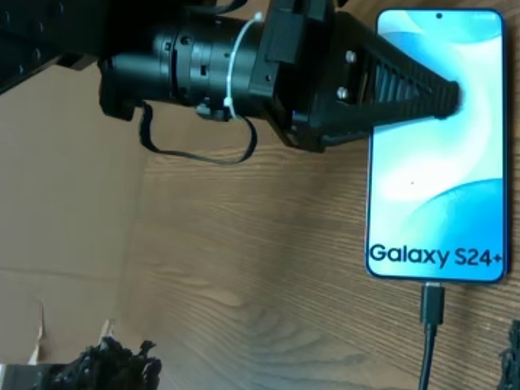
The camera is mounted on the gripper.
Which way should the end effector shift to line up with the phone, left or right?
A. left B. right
B.
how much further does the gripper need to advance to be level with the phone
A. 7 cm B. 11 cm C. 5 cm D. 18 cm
D.
